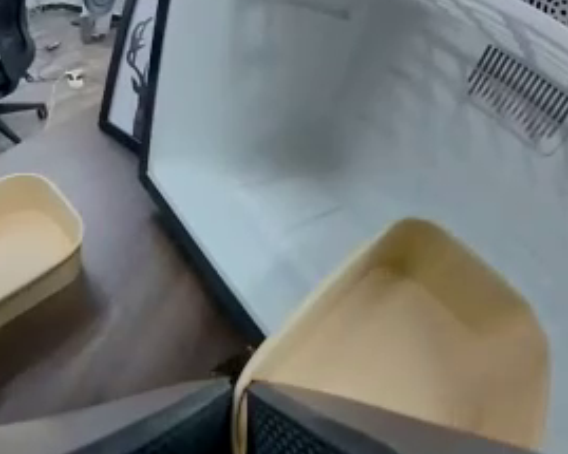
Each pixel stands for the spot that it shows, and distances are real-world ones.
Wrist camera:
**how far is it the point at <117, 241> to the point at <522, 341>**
roughly 322 mm

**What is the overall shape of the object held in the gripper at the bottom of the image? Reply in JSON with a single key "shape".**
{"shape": "rectangular with rounded corners"}

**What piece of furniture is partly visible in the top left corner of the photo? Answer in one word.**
Chair

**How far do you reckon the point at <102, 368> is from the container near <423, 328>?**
roughly 214 mm

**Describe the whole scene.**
A gripper at the bottom of the view is holding a cream-coloured open container by its edge, and a similar container sits on a brownish-grey surface at the left. A large pale, glossy panel with a black edge takes up much of the view, next to a dark-framed picture with a branching black design. An office chair and some clutter on the floor can be seen in the background at the top left.

